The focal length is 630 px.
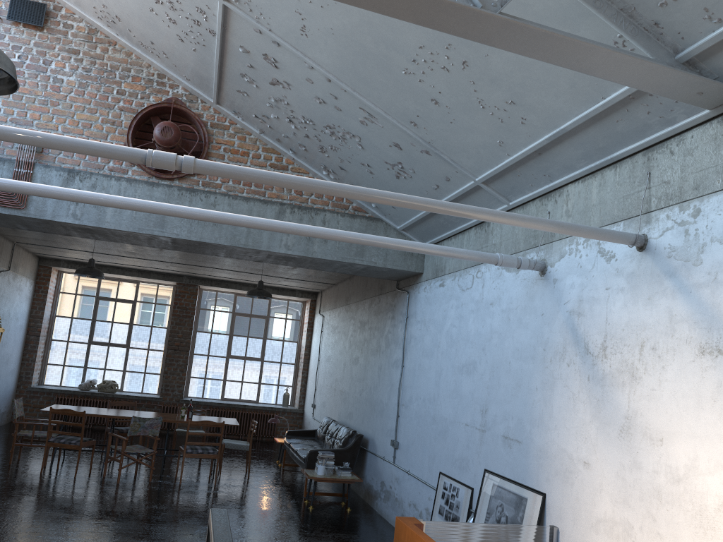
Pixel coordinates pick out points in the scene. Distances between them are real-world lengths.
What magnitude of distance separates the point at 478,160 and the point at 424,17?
267 cm

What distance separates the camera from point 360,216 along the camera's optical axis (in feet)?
27.8

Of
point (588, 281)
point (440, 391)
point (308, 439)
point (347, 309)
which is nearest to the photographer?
point (588, 281)

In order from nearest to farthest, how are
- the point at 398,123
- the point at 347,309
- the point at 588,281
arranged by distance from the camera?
1. the point at 588,281
2. the point at 398,123
3. the point at 347,309

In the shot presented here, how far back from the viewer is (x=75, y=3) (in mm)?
7723

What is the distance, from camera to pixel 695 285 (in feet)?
12.4

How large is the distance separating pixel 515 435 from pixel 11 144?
6685mm

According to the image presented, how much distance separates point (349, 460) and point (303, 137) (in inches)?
203

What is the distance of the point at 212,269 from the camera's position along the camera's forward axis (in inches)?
559

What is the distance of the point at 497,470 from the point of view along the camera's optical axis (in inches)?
230

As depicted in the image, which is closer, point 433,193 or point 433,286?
point 433,193

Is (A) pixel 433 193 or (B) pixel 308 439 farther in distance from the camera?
(B) pixel 308 439

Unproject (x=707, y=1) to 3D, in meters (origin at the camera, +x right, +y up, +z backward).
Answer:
(1.76, 1.37, -3.18)

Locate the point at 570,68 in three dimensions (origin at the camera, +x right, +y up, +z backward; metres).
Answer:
(1.18, 1.15, -3.54)

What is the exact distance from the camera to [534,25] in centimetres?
321

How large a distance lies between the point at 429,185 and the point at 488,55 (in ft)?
8.15

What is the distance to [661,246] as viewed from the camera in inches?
162

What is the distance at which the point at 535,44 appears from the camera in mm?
3361

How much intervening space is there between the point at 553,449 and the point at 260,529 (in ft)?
13.6

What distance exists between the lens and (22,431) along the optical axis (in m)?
10.3

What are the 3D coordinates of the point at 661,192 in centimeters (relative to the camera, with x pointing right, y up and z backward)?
(201, 53, -419)

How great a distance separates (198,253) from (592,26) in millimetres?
6433
